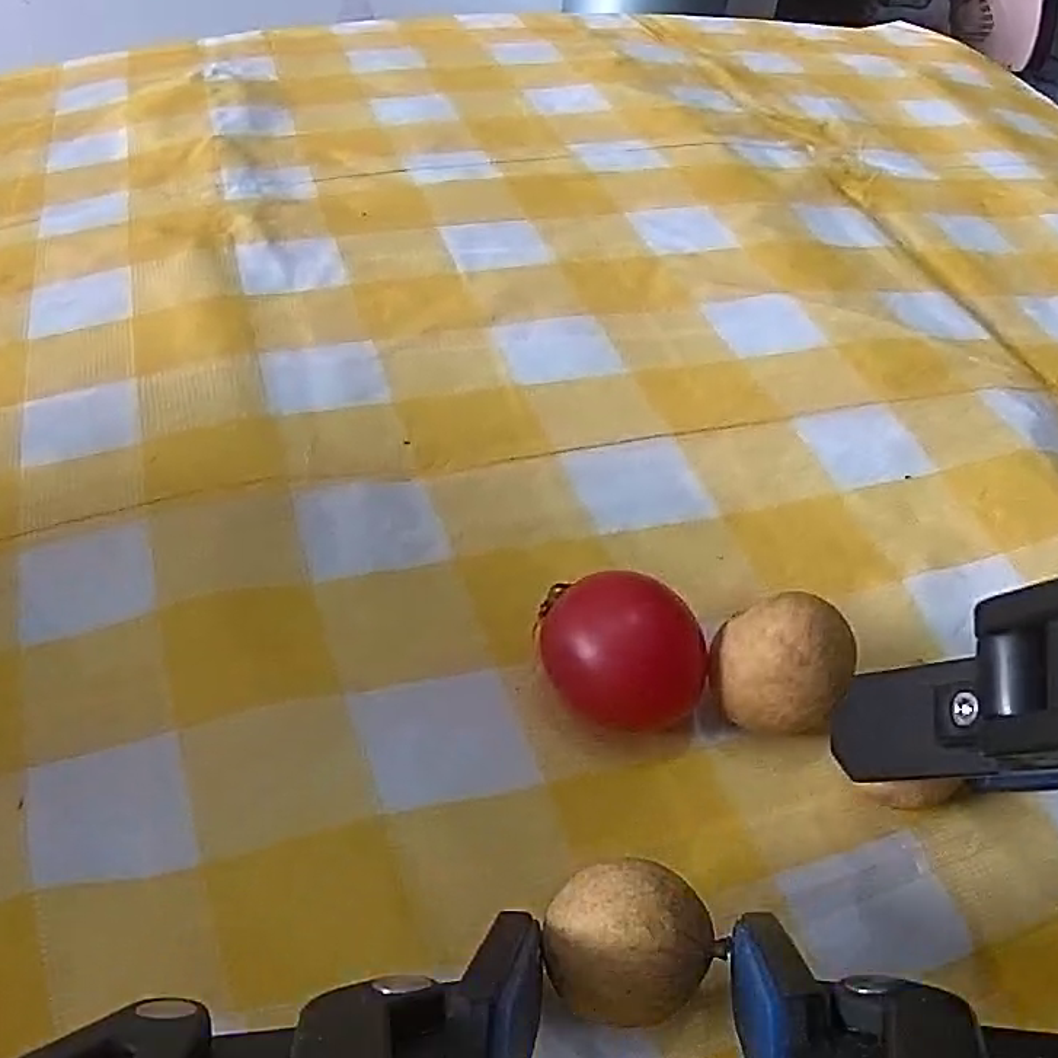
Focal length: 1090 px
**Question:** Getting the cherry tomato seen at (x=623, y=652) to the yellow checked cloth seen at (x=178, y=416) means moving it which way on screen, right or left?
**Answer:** left

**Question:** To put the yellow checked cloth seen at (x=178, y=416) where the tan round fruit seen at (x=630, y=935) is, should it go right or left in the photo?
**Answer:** right

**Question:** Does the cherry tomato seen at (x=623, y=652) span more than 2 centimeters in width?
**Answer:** yes

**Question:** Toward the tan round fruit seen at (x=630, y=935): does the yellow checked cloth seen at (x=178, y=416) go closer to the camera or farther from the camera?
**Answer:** closer

